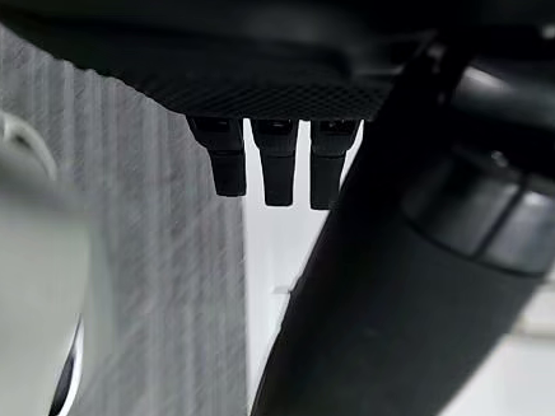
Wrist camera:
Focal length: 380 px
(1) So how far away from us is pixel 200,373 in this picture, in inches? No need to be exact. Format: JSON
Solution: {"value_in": 25}
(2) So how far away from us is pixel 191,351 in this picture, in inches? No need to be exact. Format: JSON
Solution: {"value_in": 25}
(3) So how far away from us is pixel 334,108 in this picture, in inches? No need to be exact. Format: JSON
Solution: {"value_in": 3}
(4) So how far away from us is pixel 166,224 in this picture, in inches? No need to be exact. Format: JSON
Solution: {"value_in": 25}
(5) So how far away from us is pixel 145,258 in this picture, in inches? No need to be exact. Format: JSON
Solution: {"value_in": 24}
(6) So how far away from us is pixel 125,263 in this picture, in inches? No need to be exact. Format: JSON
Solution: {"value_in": 24}
